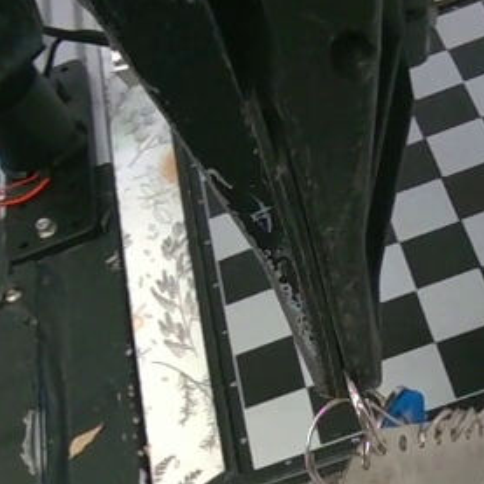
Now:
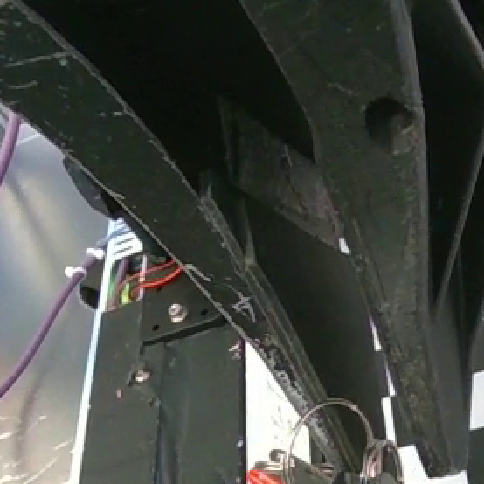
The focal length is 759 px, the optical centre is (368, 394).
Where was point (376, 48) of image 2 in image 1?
moved
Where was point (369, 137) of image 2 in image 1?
moved
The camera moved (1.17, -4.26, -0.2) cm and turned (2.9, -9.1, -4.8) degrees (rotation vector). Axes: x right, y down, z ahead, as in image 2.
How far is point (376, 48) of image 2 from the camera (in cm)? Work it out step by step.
In image 1: it moved, so can't triangulate
Estimated depth ≈ 10.9 cm
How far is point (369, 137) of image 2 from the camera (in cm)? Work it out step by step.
In image 1: it moved, so can't triangulate
Estimated depth ≈ 12.1 cm
